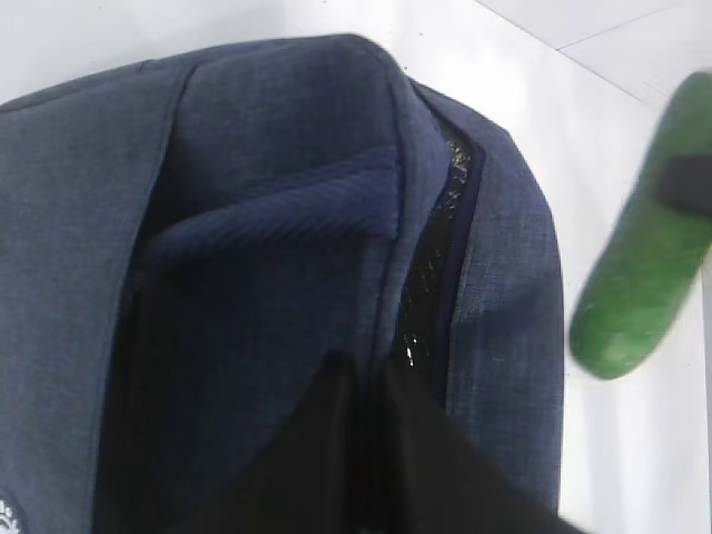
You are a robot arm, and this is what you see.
Q1. Estimate the distance that separates the point at (x=507, y=86) and the point at (x=322, y=511). (Unit: centimetres)
A1. 49.7 centimetres

Q2. What distance separates the point at (x=466, y=35) from the camera? (Unit: centimetres)
A2. 47.2 centimetres

Q3. I want to know how far the point at (x=81, y=27) is from the camera. (Unit: centimetres)
A3. 27.3 centimetres

Q4. Give me the range from the camera to the point at (x=322, y=511). (Unit: centimetres)
A4. 6.5 centimetres

Q5. Is the point at (x=396, y=431) nearer than 10 centimetres to the camera or not? Reply YES or NO.
A5. YES

